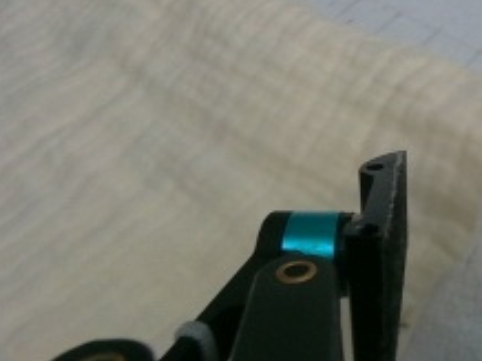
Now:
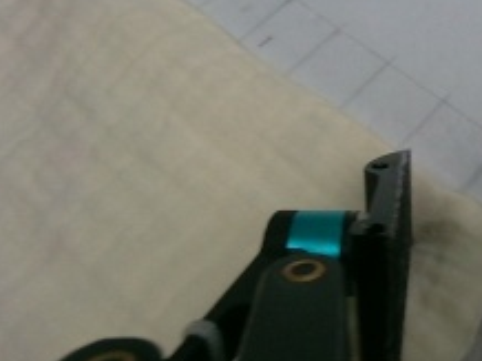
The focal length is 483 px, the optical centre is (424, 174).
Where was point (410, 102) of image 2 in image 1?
[456, 53]
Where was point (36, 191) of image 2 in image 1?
[194, 116]
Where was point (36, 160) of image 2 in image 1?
[191, 98]
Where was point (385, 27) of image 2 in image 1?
[433, 10]
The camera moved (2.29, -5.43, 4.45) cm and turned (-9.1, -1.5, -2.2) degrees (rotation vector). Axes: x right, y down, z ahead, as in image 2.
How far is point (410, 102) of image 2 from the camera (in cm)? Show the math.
Match in image 1: (456, 53)
Lens distortion: small
With the camera's turn undone = (456, 53) rotated by (9.1, 1.5, 2.2) degrees = (477, -31)
Disparity in y = -31 − 102 = -133 px
Pixels from centre = -31 − 174 = -205 px
Depth = (focal length × move down − pixels from centre × move ahead) ÷ disparity = (483 × (-5.43) − (-205) × 4.45) ÷ (-133) = (-2622.69 − (-912.25)) ÷ (-133) = -1710.44 ÷ (-133) = 12.9 cm
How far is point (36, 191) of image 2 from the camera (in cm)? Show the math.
Match in image 1: (194, 116)
Lens distortion: small
With the camera's turn undone = (194, 116) rotated by (9.1, 1.5, 2.2) degrees = (206, 28)
Disparity in x = 206 − 36 = 170 px
Pixels from centre = 206 − 424 = -218 px
Depth = (focal length × move right − pixels from centre × move ahead) ÷ disparity = (483 × 2.29 − (-218) × 4.45) ÷ 170 = (1106.07 − (-970.1)) ÷ 170 = 2076.17 ÷ 170 = 12.2 cm
